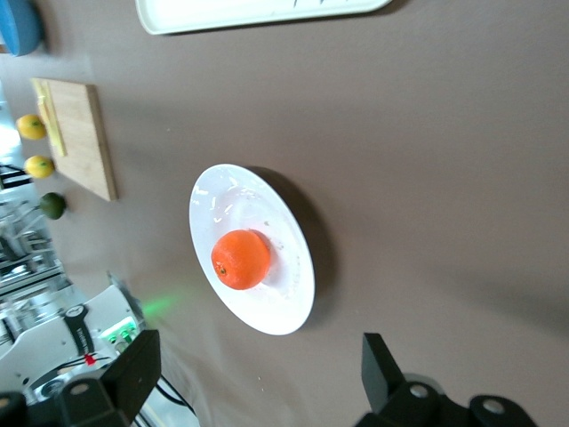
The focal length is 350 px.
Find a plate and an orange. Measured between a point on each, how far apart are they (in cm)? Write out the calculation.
Plate: pixel (289, 298), depth ≈ 41.7 cm
Orange: pixel (240, 259), depth ≈ 40.2 cm
Offset in the image plane ≈ 7.6 cm
Depth offset = 41.7 - 40.2 = 1.5 cm
Distance = √(offset in the image plane² + depth offset²) = √(7.6² + 1.5²) = 7.7 cm
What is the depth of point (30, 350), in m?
0.76
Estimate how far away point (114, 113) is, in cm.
63.1
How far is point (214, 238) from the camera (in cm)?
48.7
